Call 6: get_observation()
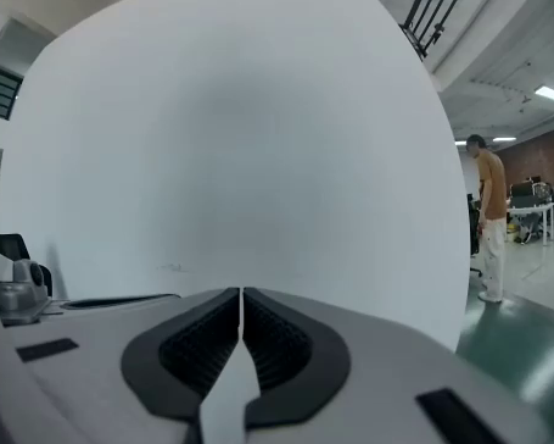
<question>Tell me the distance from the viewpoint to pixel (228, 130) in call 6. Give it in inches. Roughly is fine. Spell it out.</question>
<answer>Sixteen inches</answer>
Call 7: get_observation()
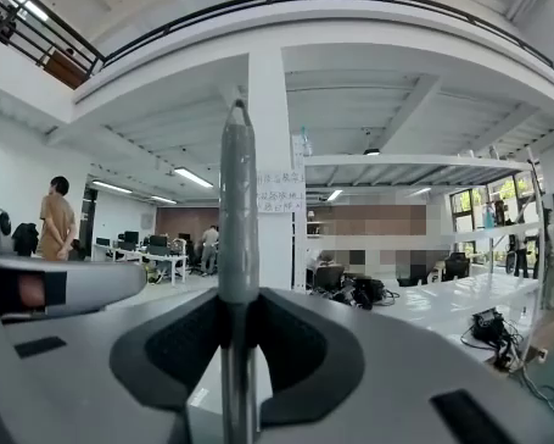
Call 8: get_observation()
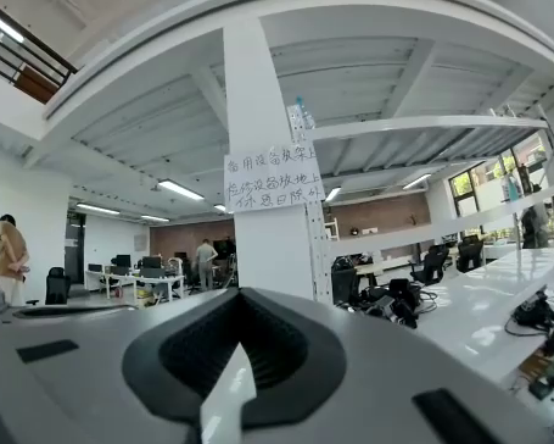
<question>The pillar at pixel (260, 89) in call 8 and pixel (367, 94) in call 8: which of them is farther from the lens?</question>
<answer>Pixel (367, 94) in call 8</answer>
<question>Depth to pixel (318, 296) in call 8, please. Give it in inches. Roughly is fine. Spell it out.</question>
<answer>Twenty inches</answer>
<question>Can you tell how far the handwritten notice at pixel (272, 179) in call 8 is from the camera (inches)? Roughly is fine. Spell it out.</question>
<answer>Twenty-one inches</answer>
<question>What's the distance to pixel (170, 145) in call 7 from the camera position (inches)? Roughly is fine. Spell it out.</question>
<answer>Ninety-seven inches</answer>
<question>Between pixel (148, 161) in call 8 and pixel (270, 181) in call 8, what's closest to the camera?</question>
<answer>Pixel (270, 181) in call 8</answer>
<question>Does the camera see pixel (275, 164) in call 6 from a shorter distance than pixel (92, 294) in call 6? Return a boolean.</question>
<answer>True</answer>
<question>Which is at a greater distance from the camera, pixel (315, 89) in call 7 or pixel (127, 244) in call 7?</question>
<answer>Pixel (127, 244) in call 7</answer>
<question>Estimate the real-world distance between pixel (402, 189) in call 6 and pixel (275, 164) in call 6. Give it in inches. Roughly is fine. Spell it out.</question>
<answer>Twelve inches</answer>
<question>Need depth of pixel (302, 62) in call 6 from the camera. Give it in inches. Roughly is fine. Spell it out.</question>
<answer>Fifteen inches</answer>
